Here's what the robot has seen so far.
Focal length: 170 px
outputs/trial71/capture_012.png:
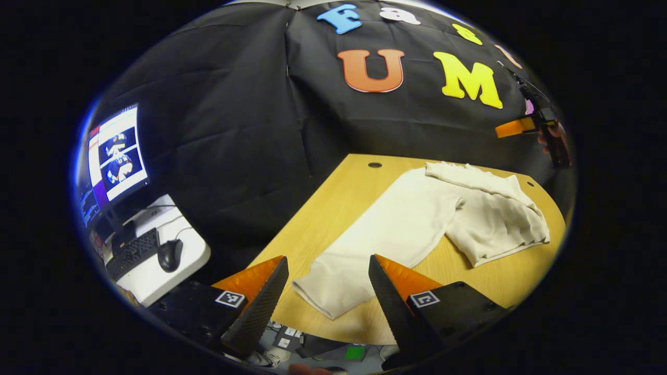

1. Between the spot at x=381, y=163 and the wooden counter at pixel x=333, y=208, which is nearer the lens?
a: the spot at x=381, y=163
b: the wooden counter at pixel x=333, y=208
b: the wooden counter at pixel x=333, y=208
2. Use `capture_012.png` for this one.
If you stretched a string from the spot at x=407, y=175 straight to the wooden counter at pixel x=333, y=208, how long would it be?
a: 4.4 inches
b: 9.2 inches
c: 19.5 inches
b: 9.2 inches
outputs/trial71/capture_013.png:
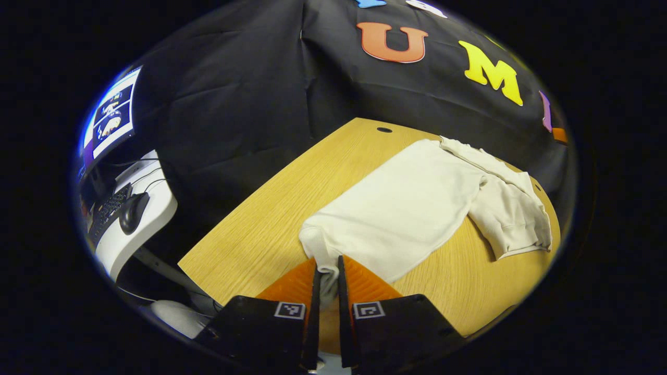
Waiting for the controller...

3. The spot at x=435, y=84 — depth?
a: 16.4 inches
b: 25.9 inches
a: 16.4 inches
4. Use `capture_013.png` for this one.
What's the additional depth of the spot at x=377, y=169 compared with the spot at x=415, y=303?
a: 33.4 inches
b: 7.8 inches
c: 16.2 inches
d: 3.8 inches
b: 7.8 inches
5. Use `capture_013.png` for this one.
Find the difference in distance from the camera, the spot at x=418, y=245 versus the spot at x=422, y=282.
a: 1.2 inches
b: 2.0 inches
a: 1.2 inches
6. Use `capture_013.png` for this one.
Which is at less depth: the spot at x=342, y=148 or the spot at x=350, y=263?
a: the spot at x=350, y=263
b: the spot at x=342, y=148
a: the spot at x=350, y=263
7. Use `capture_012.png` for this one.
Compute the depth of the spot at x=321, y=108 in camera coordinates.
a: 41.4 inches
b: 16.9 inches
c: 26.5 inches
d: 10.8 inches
c: 26.5 inches
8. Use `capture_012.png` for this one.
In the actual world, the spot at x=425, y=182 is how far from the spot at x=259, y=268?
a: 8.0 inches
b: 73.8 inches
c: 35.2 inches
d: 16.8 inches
d: 16.8 inches
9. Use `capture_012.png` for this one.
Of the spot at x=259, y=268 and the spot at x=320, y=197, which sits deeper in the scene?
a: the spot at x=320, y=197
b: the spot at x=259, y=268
a: the spot at x=320, y=197
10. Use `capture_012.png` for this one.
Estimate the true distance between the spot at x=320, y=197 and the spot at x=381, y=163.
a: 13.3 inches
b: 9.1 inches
a: 13.3 inches
